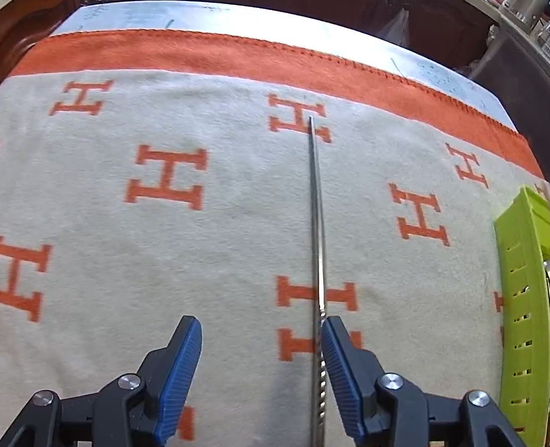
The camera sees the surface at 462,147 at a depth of 26.7 centimetres.
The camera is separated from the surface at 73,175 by 16.2 centimetres.
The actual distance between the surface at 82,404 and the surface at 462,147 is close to 34.6 centimetres.
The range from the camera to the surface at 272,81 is 24.0 centimetres.
